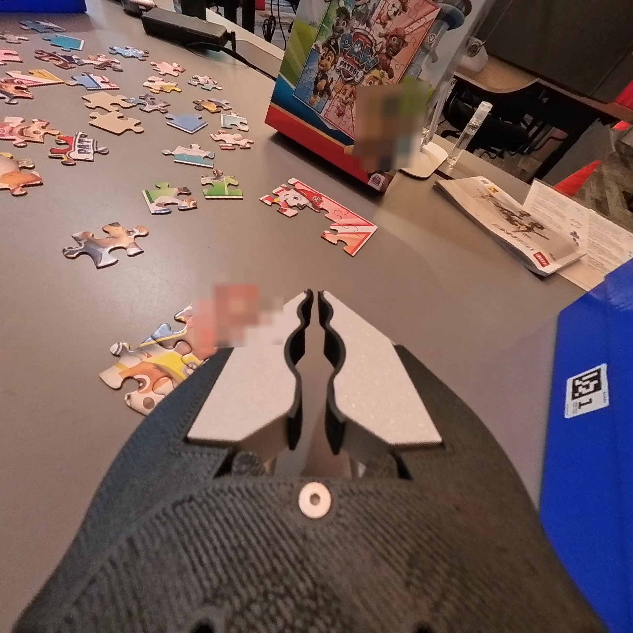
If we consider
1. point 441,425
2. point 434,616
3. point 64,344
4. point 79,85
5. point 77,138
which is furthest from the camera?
point 79,85

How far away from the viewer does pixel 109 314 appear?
173 mm

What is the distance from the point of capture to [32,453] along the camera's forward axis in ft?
0.413

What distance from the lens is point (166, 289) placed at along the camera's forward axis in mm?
193

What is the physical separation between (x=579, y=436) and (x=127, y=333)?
29.9 cm

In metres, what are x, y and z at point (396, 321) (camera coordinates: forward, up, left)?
(0.230, -0.004, -0.069)

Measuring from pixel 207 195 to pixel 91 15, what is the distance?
1.652ft

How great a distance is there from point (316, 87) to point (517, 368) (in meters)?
0.364

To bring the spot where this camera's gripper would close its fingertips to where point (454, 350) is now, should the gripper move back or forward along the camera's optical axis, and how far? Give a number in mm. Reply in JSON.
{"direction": "forward", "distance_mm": 74}

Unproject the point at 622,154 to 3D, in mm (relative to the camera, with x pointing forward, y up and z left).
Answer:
(4452, 2711, -5138)

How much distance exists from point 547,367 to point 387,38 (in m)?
0.355

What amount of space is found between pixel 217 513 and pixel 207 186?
29.4 cm

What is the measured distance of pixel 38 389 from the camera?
14.1cm

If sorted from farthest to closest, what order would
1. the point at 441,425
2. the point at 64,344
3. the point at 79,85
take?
the point at 79,85 > the point at 64,344 > the point at 441,425

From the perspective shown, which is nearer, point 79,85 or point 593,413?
point 593,413

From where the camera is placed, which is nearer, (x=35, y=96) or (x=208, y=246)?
(x=208, y=246)

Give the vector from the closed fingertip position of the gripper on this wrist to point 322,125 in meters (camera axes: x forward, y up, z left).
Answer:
(0.166, 0.215, -0.007)

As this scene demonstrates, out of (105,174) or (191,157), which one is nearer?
(105,174)

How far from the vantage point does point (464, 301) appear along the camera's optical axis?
0.266 meters

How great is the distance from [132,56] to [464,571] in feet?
2.057

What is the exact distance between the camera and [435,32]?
9.85 inches

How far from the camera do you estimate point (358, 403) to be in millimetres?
73

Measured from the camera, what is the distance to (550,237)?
370 mm

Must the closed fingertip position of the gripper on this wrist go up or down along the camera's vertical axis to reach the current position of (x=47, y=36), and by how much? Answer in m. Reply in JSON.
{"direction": "up", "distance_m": 0.372}

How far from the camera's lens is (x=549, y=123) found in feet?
4.413

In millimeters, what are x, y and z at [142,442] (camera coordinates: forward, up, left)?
(63, -30, 41)

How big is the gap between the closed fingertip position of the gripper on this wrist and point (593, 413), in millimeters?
200
